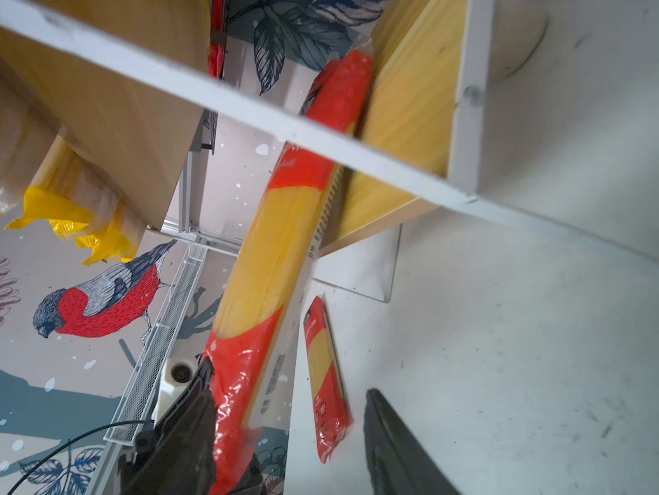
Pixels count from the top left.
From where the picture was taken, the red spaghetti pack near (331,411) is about 43.4 centimeters away.
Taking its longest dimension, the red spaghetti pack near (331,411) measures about 29.0 centimeters.
